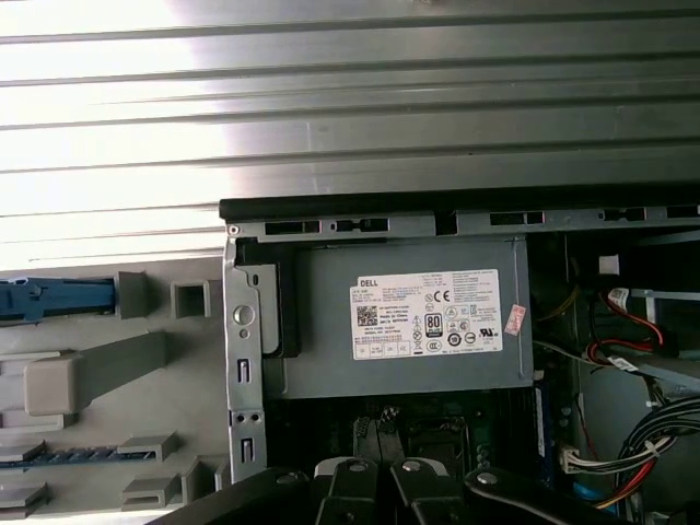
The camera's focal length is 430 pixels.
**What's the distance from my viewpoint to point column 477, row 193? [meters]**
0.213 meters

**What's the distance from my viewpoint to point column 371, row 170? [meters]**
0.382 meters

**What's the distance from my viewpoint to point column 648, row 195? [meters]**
0.216 meters

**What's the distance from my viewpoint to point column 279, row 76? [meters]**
0.383 meters

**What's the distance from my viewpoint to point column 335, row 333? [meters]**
0.221 meters

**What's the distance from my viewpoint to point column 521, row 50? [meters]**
0.388 meters

